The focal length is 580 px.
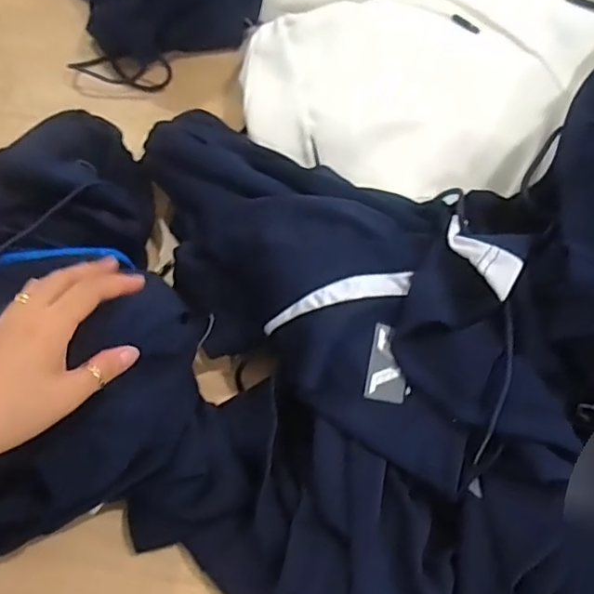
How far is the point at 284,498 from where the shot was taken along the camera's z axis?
0.397 m

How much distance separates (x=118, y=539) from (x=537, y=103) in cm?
48.5

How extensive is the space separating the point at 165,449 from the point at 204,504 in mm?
48

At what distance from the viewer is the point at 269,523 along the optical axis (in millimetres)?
384

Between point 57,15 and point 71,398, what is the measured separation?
53.8cm

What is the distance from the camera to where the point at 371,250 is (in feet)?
1.439

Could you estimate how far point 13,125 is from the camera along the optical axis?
590mm

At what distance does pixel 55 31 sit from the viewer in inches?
25.86

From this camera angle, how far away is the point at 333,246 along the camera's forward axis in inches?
17.07

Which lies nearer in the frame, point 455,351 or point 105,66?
point 455,351

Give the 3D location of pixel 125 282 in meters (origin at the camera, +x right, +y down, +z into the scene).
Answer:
(-0.115, -0.009, 0.373)

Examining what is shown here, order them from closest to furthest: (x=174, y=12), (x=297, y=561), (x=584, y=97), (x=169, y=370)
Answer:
1. (x=297, y=561)
2. (x=169, y=370)
3. (x=584, y=97)
4. (x=174, y=12)

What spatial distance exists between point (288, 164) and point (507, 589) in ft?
1.134

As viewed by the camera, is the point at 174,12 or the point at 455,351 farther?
the point at 174,12

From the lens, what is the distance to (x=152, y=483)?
1.298 ft

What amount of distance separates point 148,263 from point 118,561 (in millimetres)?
257

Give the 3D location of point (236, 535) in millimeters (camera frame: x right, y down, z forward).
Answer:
(-44, 171, 397)

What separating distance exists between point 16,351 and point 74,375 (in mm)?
37

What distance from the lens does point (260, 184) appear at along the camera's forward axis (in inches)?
18.32

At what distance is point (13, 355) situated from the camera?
304mm

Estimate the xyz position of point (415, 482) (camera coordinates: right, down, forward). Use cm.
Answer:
(8.1, 13.1, 40.7)

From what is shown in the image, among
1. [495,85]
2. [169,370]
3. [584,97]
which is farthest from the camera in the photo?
[495,85]
